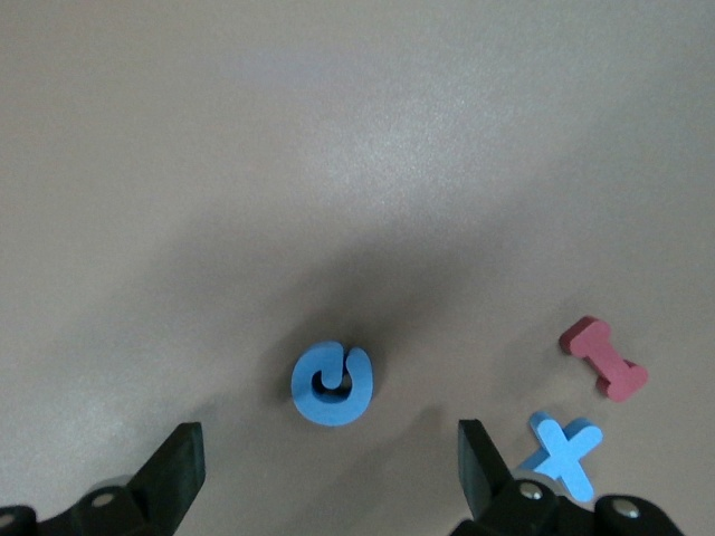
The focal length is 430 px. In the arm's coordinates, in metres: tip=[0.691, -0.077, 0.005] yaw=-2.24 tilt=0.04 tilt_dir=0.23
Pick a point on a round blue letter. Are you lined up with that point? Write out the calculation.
Round blue letter: pixel (332, 383)
Going straight down, the gripper lands at: (331, 424)
Error right in the picture ≈ 0.001 m
Error up in the picture ≈ 0.016 m
Picture right, in the arm's axes = (cos(yaw), sin(yaw)) = (cos(-2.24), sin(-2.24)) = (-0.620, -0.784)
Picture up, in the arm's axes = (-sin(yaw), cos(yaw)) = (0.784, -0.620)
Move = error right × picture right + error up × picture up = 0.001 × (-0.620, -0.784) + 0.016 × (0.784, -0.620) = (0.012, -0.011) m
Goal = tip + move = (0.691, -0.077) + (0.012, -0.011) = (0.703, -0.088) m
Length of the move = √(0.012² + (-0.011)²) = 0.016 m
Lined up (within 0.02 m)? 0.016 < 0.02, so yes
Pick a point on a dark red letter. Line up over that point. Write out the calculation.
Dark red letter: pixel (603, 357)
Going straight down, the gripper lands at: (331, 424)
Error right in the picture ≈ 0.103 m
Error up in the picture ≈ 0.026 m
Picture right, in the arm's axes = (cos(yaw), sin(yaw)) = (cos(-2.24), sin(-2.24)) = (-0.620, -0.784)
Picture up, in the arm's axes = (-sin(yaw), cos(yaw)) = (0.784, -0.620)
Move = error right × picture right + error up × picture up = 0.103 × (-0.620, -0.784) + 0.026 × (0.784, -0.620) = (-0.043, -0.097) m
Goal = tip + move = (0.691, -0.077) + (-0.043, -0.097) = (0.648, -0.174) m
Length of the move = √((-0.043)² + (-0.097)²) = 0.106 m
Lined up before moving (within 0.02 m)? 0.106 ≥ 0.02, so no
